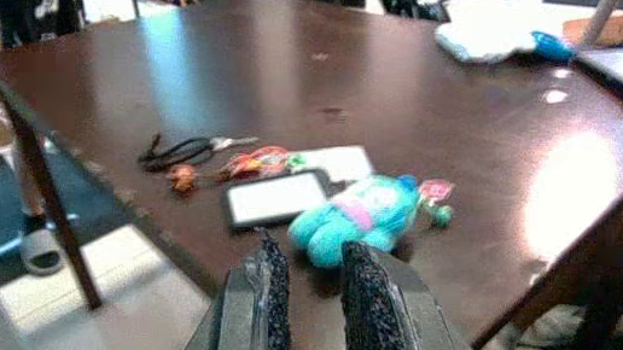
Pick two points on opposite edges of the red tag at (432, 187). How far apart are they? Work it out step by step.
True size ~ 2.6 cm
Opposite edges: (422, 182), (448, 195)
Size in pixels = sqrt((448 - 422)**2 + (195 - 182)**2) = 29 px
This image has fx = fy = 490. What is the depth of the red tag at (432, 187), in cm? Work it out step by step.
Distance = focal length * true size / size in pixels = 490 * 2.6 / 29 = 43.9 cm
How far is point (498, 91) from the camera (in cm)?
59.5
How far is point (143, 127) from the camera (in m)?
0.591
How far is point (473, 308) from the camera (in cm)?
31.2
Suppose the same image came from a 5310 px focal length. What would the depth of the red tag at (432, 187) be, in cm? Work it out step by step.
Distance = focal length * true size / size in pixels = 5310 * 2.6 / 29 = 476.1 cm
